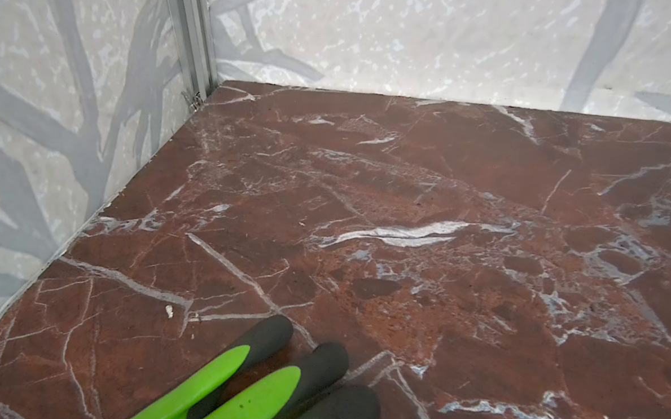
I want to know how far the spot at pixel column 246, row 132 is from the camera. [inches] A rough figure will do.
~14 inches
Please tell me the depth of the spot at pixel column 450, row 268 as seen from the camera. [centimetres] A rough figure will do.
~25 centimetres
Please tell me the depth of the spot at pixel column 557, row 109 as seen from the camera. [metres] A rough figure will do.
~0.44 metres
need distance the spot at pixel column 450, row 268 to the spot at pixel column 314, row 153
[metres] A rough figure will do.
~0.15 metres
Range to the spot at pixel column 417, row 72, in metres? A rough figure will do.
~0.44 metres
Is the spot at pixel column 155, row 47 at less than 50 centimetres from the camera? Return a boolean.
True
